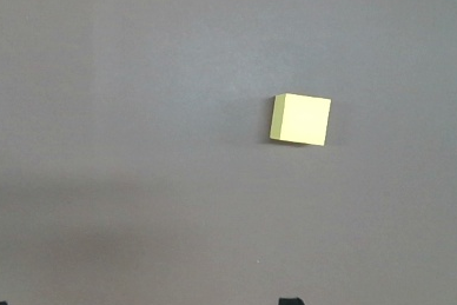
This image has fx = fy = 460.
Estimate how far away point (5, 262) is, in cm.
66.5
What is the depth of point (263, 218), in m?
0.666
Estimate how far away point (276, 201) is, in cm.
66.4
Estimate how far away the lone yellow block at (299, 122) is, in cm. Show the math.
True size ≈ 6.1 cm
Edges: (296, 142), (303, 96)
Size in pixels = √((303 − 296)² + (142 − 96)²) = 47 px
Distance = focal length × true size ÷ size in pixels = 460 × 6.1 ÷ 47 = 59.7 cm
